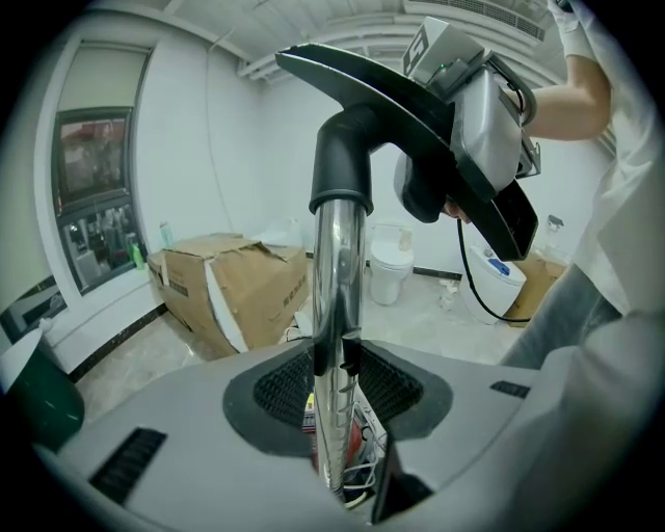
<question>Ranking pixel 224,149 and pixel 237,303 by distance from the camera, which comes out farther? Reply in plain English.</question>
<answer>I'd go with pixel 224,149.</answer>
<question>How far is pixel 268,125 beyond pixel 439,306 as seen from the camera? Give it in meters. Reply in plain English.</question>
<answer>Roughly 0.31 meters.</answer>
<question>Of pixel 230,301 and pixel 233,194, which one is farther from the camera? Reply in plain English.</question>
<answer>The more distant is pixel 233,194.</answer>
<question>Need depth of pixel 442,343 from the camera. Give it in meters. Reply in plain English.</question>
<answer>The camera is 0.90 meters from pixel 442,343.</answer>
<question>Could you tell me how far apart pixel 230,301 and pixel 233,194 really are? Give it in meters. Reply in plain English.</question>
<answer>Just about 1.54 meters.</answer>
